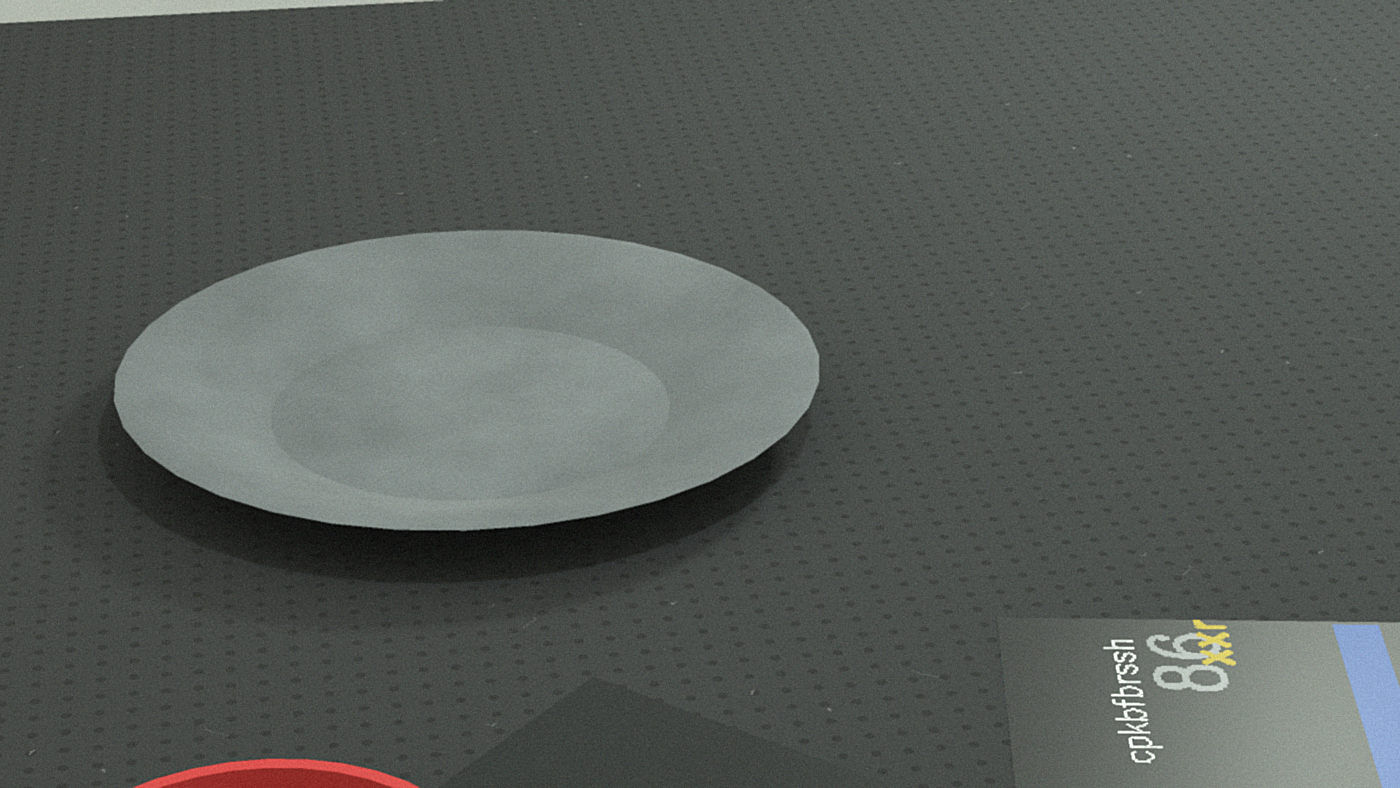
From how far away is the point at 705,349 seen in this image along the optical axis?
0.964 metres

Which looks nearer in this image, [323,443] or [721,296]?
[323,443]

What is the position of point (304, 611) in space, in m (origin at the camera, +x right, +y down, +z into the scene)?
(-0.108, 0.059, 0.836)

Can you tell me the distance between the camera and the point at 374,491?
891 mm

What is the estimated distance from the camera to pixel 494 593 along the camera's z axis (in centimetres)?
84.5

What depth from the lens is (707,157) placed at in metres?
1.142

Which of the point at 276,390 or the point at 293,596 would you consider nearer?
the point at 293,596

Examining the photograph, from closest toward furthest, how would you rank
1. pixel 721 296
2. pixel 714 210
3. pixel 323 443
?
pixel 323 443
pixel 721 296
pixel 714 210

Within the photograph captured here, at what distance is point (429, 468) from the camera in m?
0.905

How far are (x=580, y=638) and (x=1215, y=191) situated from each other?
387 millimetres

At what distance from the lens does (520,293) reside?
1006 mm

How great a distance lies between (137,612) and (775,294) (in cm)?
27.8

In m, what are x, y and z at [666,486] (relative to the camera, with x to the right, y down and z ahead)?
(-0.009, 0.026, 0.864)

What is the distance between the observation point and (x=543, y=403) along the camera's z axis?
94.4cm

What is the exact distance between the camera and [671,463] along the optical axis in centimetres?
89.0

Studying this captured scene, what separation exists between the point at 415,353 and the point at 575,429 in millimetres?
76

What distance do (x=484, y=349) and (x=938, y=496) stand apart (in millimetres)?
168
